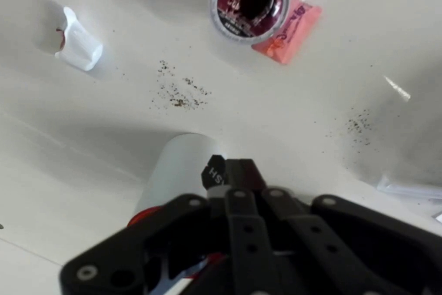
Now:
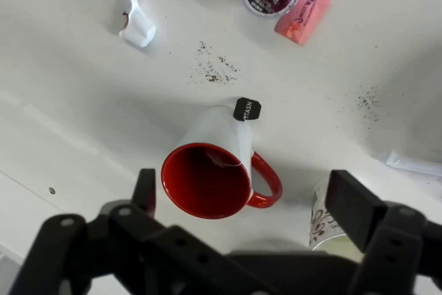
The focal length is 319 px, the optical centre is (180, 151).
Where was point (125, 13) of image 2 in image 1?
[60, 29]
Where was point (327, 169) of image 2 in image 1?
[315, 194]
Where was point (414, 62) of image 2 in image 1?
[414, 82]
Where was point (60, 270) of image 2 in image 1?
on the gripper
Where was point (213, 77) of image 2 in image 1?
[179, 102]
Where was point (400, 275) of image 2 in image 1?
on the gripper
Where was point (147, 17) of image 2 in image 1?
[89, 34]
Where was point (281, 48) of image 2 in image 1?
[260, 68]
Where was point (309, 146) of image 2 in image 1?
[293, 172]
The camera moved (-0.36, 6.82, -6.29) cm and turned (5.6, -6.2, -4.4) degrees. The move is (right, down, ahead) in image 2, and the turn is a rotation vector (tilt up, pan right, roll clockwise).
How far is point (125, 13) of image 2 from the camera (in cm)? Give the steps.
Same point in image 1: (60, 29)
Lens distortion: small
Corrected for the turn = (60, 29) rotated by (-5.6, 6.2, 4.4) degrees = (109, 60)
Parallax in y = 60 − 13 = 47 px
Pixels from centre = 60 − 151 = -91 px
Depth = (focal length × move down − pixels from centre × move ahead) ÷ parallax = (319 × 6.82 − (-91) × (-6.29)) ÷ 47 = (2175.58 − 572.39) ÷ 47 = 1603.19 ÷ 47 = 34.1 cm
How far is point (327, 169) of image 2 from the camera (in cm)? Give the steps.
Same point in image 1: (315, 194)
Lens distortion: small
Corrected for the turn = (315, 194) rotated by (-5.6, 6.2, 4.4) degrees = (356, 242)
Parallax in y = 242 − 169 = 73 px
Pixels from centre = 242 − 151 = 91 px
Depth = (focal length × move down − pixels from centre × move ahead) ÷ parallax = (319 × 6.82 − 91 × (-6.29)) ÷ 73 = (2175.58 − (-572.39)) ÷ 73 = 2747.97 ÷ 73 = 37.6 cm
